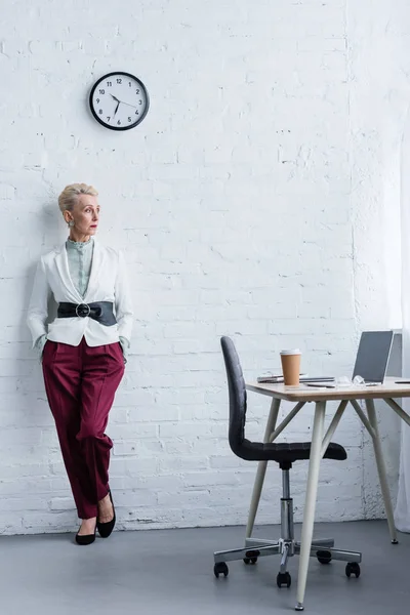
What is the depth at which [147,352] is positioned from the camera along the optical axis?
4406mm

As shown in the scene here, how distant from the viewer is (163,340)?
441 cm

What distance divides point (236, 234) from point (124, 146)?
77cm

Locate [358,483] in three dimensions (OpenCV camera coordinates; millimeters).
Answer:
(840, 963, 4484)

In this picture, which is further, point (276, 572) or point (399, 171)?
point (399, 171)

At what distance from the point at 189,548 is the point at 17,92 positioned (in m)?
2.53

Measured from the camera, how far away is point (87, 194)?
427 centimetres

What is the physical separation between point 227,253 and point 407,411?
49.8 inches

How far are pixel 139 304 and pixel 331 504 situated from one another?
1.50 m

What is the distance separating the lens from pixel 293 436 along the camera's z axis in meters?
4.45

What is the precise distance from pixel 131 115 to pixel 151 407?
1580 millimetres

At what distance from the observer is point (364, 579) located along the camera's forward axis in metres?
3.27

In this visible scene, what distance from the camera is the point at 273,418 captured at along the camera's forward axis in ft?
12.4

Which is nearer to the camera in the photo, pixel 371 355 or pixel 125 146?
pixel 371 355

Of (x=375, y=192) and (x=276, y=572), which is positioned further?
(x=375, y=192)

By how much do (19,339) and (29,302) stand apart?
0.20m

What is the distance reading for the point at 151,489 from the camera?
172 inches

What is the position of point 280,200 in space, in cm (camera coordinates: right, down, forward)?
(41, -59, 450)

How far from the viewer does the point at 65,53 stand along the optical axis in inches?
174

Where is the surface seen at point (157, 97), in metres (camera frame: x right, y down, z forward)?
(-0.26, -1.14, 4.45)

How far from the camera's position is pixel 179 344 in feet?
14.5
